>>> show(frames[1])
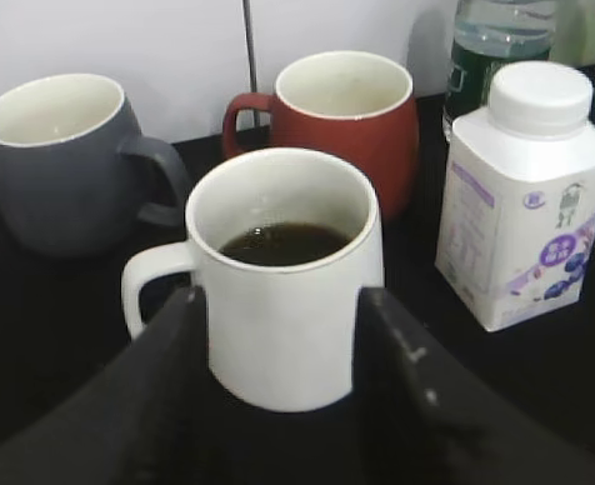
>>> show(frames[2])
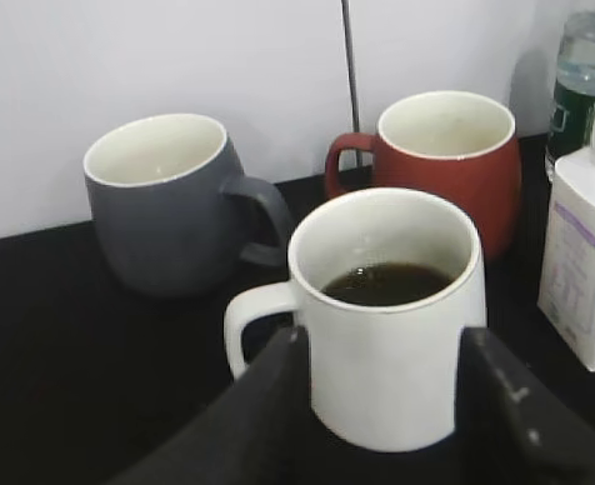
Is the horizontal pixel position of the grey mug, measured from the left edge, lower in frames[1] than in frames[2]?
yes
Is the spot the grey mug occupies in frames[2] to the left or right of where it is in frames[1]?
right
